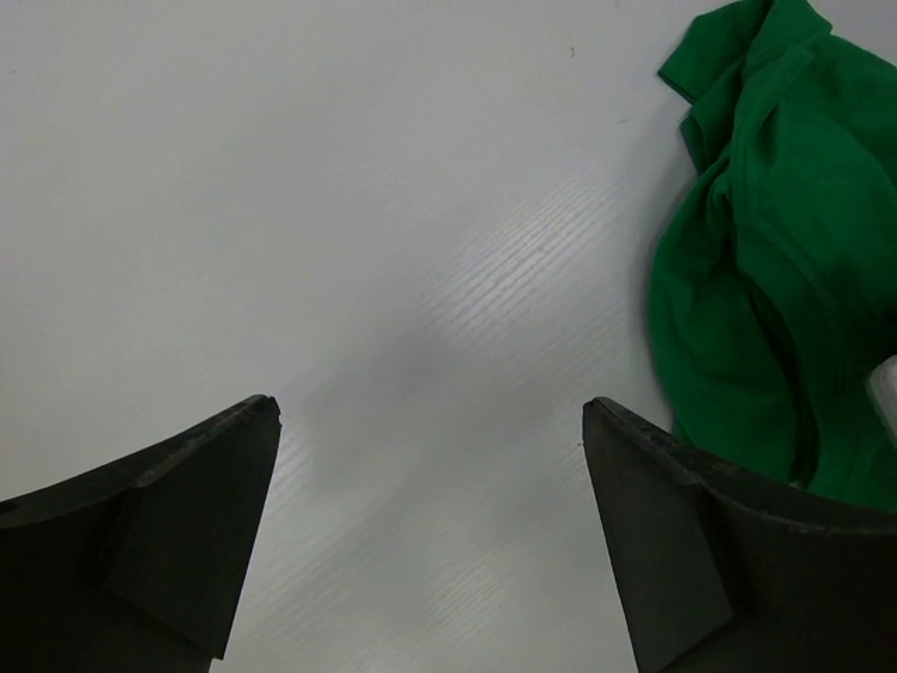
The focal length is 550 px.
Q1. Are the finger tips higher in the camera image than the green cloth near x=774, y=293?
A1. no

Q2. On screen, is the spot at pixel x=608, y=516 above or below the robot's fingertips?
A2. below

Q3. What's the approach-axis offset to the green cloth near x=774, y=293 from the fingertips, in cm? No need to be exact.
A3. 11

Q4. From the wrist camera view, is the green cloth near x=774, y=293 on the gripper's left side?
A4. no

